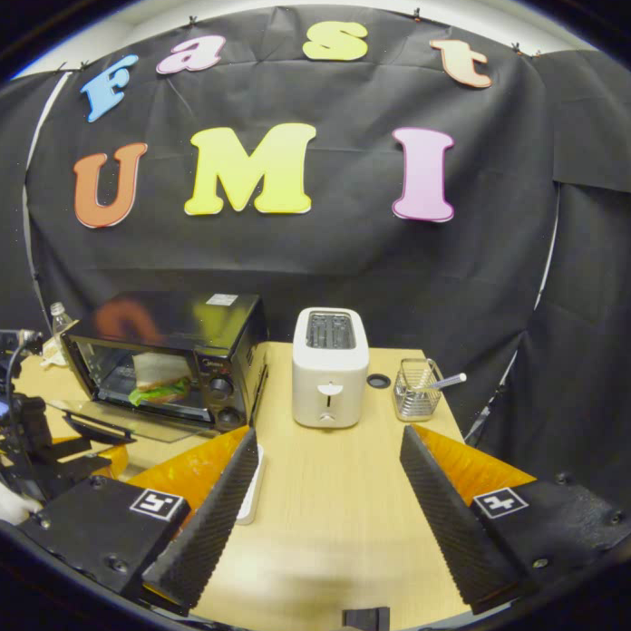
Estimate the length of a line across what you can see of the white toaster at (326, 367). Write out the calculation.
True size ≈ 10.5 cm
Opposite edges: (292, 367), (366, 367)
Size in pixels = 366 - 292 = 74 px
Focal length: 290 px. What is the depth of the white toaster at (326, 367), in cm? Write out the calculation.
Depth = focal length · true size / size in pixels = 290 · 10.5 / 74 = 41.1 cm
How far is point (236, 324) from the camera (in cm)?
42.7
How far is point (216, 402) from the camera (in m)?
0.38
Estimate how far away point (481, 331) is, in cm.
76.3
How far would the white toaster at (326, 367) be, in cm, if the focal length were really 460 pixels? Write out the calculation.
Depth = focal length · true size / size in pixels = 460 · 10.5 / 74 = 65.3 cm
